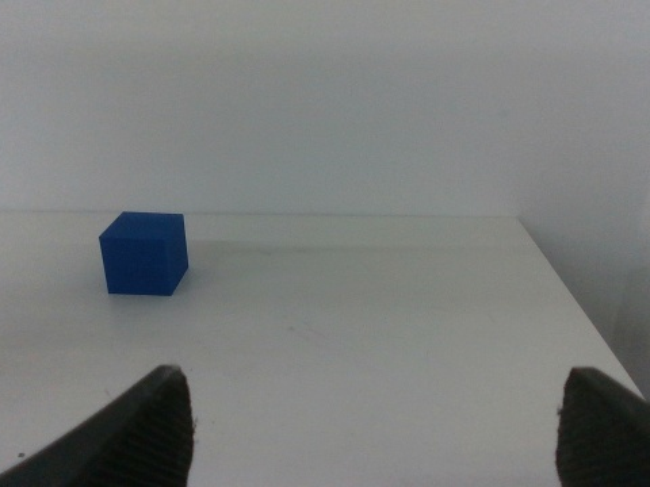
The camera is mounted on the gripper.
Length of the straight line joining the point at (421, 348) and the blue cube at (145, 253)?
=> 22.6 centimetres
Can you tell how far the point at (630, 272) is from the camera?
=> 68.8 centimetres
how far the point at (431, 269) from the point at (584, 195)
=> 22.4 centimetres
In the actual world, the point at (57, 121) is how far from the point at (358, 371)?
=> 41.8 centimetres
Estimate how far from the lens the blue cube at (145, 253) is.
=> 48.4 centimetres
Which is further off, the point at (584, 195) or the point at (431, 269)?
=> the point at (584, 195)
